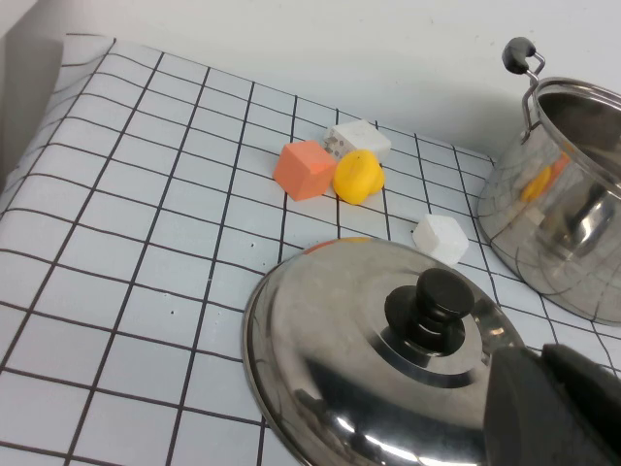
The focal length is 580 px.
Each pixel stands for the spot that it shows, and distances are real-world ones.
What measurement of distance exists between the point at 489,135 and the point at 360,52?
0.653ft

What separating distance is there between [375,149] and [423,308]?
270 millimetres

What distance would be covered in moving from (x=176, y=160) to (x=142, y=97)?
9.7 centimetres

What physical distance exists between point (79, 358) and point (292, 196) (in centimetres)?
24.6

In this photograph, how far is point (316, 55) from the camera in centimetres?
66.0

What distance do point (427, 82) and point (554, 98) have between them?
0.149 metres

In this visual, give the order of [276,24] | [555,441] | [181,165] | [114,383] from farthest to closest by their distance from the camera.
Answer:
1. [276,24]
2. [181,165]
3. [114,383]
4. [555,441]

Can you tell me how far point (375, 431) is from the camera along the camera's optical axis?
1.071 ft

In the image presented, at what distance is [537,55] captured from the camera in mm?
574

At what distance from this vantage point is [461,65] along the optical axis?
0.671 metres

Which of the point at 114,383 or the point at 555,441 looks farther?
the point at 114,383

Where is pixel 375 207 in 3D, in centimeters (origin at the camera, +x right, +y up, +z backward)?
(6.6, 3.3, -56.6)

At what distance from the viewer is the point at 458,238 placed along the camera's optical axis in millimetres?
525

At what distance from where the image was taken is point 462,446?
13.14 inches

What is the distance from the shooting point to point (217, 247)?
0.445m

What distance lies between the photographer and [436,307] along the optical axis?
13.89 inches

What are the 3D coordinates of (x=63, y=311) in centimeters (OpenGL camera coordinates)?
(-14.8, -4.3, -35.8)

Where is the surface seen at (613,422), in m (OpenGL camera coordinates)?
(0.044, -0.026, -0.086)

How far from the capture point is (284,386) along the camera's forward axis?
0.347 meters

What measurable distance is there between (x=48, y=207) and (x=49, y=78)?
32.0 centimetres

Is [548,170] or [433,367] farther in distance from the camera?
[548,170]

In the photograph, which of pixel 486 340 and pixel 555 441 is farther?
pixel 486 340

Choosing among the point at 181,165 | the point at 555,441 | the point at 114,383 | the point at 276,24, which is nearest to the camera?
the point at 555,441
